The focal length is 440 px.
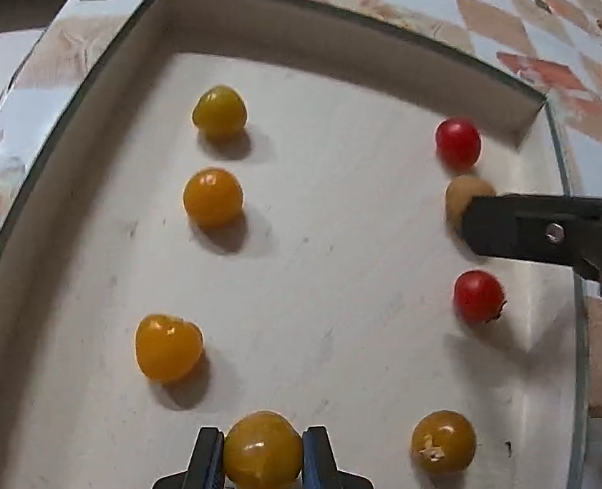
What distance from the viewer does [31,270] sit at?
0.137 metres

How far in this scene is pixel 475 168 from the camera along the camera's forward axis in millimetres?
211

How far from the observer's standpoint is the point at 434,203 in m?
0.193

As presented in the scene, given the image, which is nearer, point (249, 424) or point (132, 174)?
point (249, 424)

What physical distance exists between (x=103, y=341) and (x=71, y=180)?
66mm

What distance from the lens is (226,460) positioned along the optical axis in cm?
10.3

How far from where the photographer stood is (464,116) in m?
0.226

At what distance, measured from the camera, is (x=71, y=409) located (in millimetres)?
124

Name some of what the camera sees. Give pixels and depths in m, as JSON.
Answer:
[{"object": "speckled yellow fruit", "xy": [443, 441], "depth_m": 0.127}, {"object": "white tray", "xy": [331, 282], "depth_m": 0.163}, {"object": "yellow tomato", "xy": [263, 451], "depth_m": 0.101}]

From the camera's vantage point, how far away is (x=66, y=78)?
0.626ft

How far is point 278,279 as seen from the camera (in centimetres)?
16.0

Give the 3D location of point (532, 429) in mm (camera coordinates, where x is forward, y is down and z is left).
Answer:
(151, 70, -97)

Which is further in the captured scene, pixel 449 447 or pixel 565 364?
pixel 565 364

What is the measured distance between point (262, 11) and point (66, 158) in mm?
121

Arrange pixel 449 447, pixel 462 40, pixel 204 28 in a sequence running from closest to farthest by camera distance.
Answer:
pixel 449 447 → pixel 204 28 → pixel 462 40

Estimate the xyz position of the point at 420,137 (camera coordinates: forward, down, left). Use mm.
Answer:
(210, -54, -59)

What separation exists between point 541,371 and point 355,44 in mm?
177

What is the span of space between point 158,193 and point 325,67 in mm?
113
